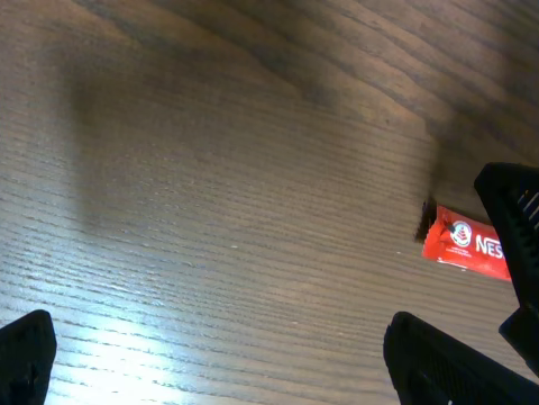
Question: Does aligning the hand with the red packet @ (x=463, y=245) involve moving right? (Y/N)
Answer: Y

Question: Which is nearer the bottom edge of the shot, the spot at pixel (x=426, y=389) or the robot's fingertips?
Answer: the spot at pixel (x=426, y=389)

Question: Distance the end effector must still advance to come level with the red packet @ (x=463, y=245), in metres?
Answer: around 0.115 m

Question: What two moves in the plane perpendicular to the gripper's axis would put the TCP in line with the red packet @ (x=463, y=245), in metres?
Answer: 0.149 m to the right, 0.047 m down

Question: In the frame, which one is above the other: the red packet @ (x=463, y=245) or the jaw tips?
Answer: the red packet @ (x=463, y=245)

